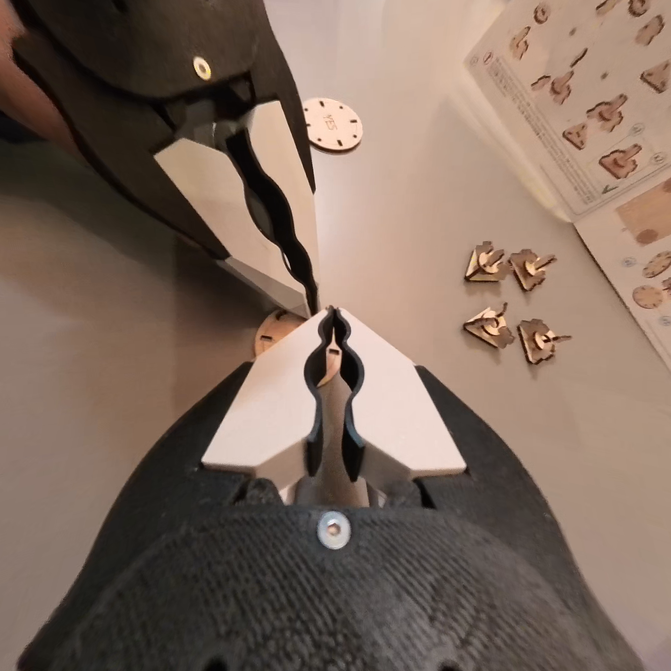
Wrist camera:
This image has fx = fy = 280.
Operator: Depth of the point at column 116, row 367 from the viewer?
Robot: 0.147 m.
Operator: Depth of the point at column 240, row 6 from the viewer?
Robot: 0.101 m.
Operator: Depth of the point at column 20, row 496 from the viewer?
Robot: 0.124 m.
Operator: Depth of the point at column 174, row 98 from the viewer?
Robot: 0.094 m.
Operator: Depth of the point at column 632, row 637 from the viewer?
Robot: 0.160 m.
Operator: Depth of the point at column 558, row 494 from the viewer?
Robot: 0.176 m.
